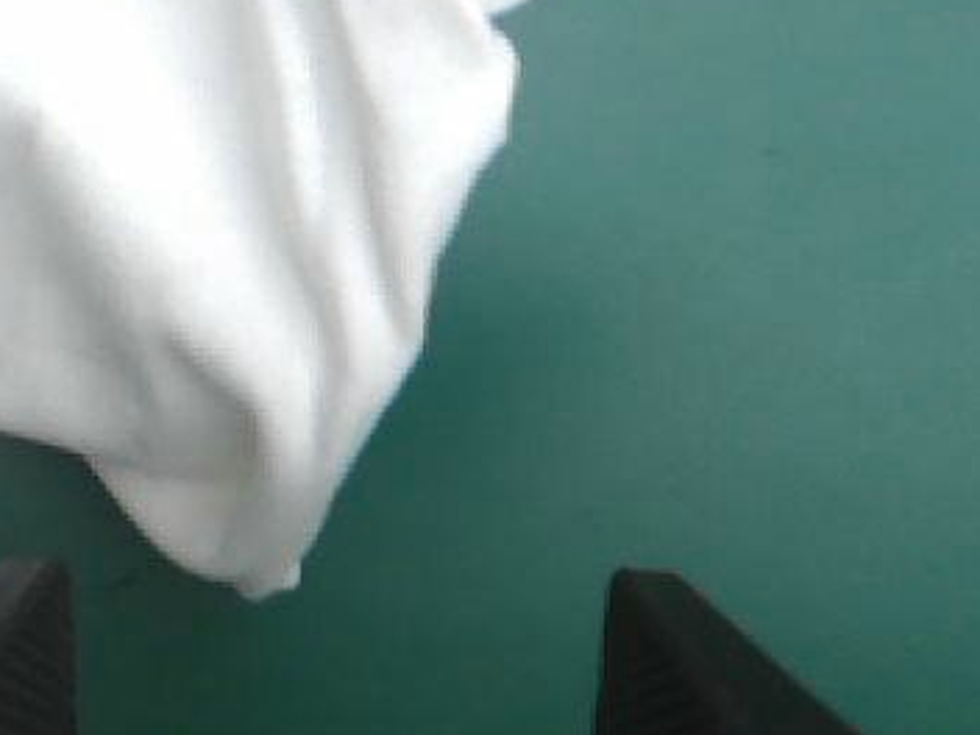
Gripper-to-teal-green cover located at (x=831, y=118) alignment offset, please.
right 6.5cm, up 3.2cm
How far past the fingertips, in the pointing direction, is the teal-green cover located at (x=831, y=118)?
7.4cm
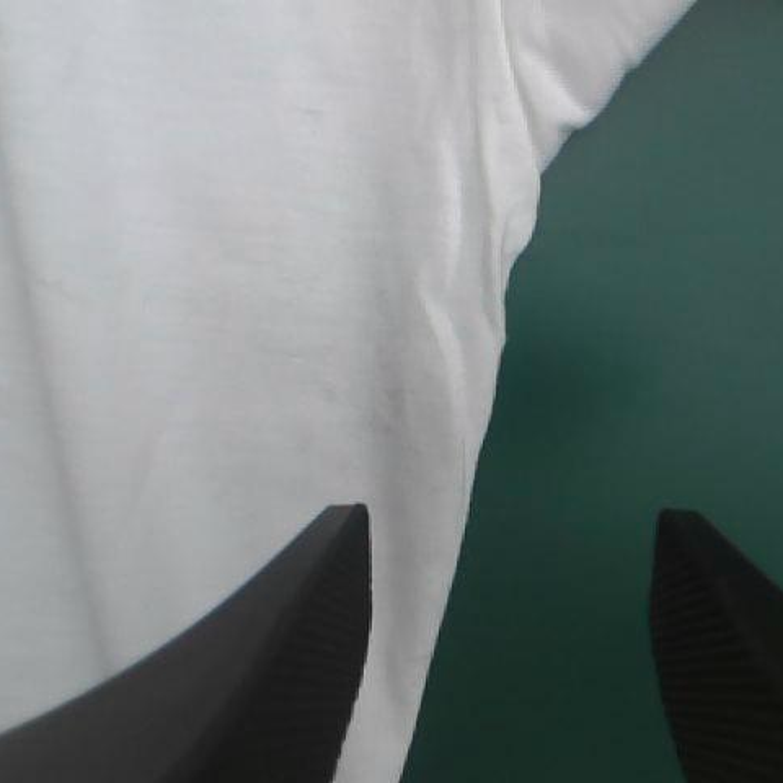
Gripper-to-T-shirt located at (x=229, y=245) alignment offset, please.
left 6.5cm, up 3.0cm
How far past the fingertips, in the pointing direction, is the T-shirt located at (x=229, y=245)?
8.1cm
